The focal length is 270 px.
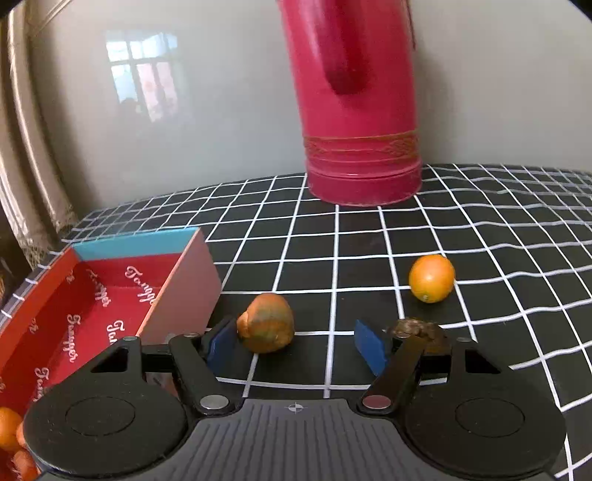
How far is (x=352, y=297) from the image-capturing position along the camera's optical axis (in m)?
0.191

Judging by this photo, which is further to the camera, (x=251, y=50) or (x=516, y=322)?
(x=251, y=50)

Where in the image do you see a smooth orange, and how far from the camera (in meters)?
[431,278], 0.158 meters

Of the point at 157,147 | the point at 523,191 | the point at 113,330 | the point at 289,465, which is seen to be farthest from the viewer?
the point at 157,147

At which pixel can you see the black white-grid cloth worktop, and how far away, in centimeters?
(370,241), 24.0 centimeters

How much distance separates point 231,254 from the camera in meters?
0.263

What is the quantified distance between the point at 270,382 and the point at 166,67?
469 millimetres

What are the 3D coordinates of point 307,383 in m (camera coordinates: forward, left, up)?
(0.144, -0.008, -0.071)

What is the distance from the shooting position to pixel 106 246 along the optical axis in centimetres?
21.1

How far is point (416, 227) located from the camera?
0.800ft

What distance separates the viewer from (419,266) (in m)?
0.166

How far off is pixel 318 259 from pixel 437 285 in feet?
0.343

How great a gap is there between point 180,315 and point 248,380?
56 mm

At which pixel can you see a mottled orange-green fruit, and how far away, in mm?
(267, 323), 146 mm

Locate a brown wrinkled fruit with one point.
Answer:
[420,329]

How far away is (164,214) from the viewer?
374 mm

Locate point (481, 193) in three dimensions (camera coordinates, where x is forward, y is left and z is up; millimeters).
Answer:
(276, -229, 77)

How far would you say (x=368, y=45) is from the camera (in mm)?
192

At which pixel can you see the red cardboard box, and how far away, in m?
(111, 296), 0.229 m

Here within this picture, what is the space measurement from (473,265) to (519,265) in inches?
1.83

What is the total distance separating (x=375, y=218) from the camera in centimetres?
26.7

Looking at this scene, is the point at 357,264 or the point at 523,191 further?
the point at 523,191
